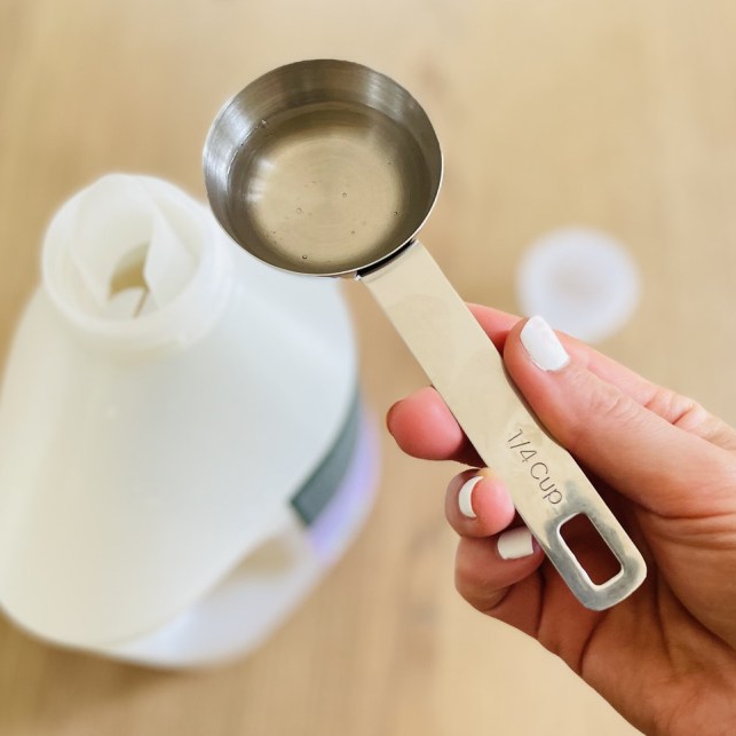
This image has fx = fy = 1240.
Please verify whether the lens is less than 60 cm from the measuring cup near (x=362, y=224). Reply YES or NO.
YES
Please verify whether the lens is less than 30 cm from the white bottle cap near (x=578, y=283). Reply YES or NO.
NO
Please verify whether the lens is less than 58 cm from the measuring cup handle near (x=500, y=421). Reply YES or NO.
YES
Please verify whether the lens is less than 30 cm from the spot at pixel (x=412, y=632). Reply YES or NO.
NO
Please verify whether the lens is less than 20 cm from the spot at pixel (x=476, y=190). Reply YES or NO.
NO
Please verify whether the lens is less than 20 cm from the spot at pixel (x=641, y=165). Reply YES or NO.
NO
